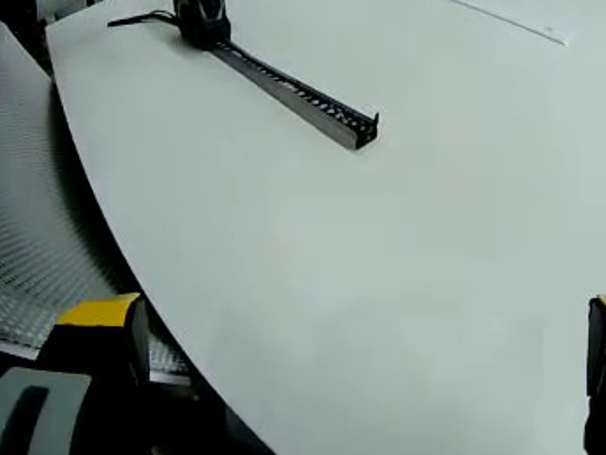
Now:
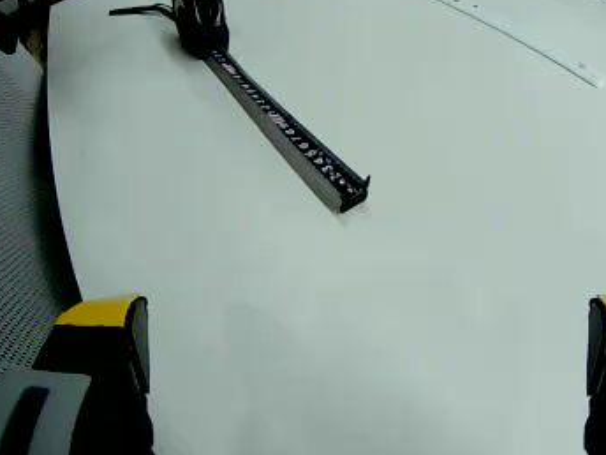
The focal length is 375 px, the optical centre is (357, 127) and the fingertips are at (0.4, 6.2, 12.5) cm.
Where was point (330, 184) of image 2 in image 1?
[344, 127]
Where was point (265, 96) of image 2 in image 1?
[272, 70]
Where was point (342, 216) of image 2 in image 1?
[357, 151]
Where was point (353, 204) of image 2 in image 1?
[366, 141]
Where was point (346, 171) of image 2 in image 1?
[356, 115]
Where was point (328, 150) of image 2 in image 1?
[337, 102]
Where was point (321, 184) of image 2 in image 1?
[335, 128]
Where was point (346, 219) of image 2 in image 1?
[360, 154]
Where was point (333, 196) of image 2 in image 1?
[348, 136]
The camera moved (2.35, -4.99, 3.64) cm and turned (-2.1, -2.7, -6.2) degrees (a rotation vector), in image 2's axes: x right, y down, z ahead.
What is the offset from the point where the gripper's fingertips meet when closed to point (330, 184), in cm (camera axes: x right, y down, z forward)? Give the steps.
Same point in image 1: (344, 127)
Lens distortion: small
Without the rotation = (344, 127) rotated by (2.1, 2.7, 6.2) degrees = (362, 113)
Disparity in y = 113 - 184 = -71 px
Pixels from centre = 113 - 127 = -14 px
Depth = (focal length × move down - pixels from centre × move ahead) / disparity = (375 × (-4.99) - (-14) × 3.64) / (-71) = (-1871.25 - (-50.96)) / (-71) = -1820.29 / (-71) = 25.6 cm
Right of the camera = (x - centre x) × depth / focal length = (330 - 357) × 25.6 / 375 = -1.8 cm
Down from the camera = (y - centre y) × depth / focal length = (184 - 127) × 25.6 / 375 = 3.9 cm
From the fingertips = (right, down, depth) - fingertips = (-1.8, 3.9, 25.6) - (0.4, 6.2, 12.5) = (-2.2, -2.3, 13.1) cm
Between the fingers? no
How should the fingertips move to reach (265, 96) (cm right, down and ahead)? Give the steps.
Same point in image 1: (272, 70)
Lens distortion: small
Without the rotation = (272, 70) rotated by (2.1, 2.7, 6.2) degrees = (297, 49)
Disparity in y = 49 - 96 = -47 px
Pixels from centre = 49 - 127 = -78 px
Depth = (focal length × move down - pixels from centre × move ahead) / disparity = (375 × (-4.99) - (-78) × 3.64) / (-47) = (-1871.25 - (-283.92)) / (-47) = -1587.33 / (-47) = 33.8 cm
Right of the camera ≈ -8.5 cm
Down from the camera ≈ -2.9 cm
From the fingertips = (right, down, depth) - fingertips = (-8.5, -2.9, 33.8) - (0.4, 6.2, 12.5) = (-8.9, -9.1, 21.3) cm
Between the fingers? no
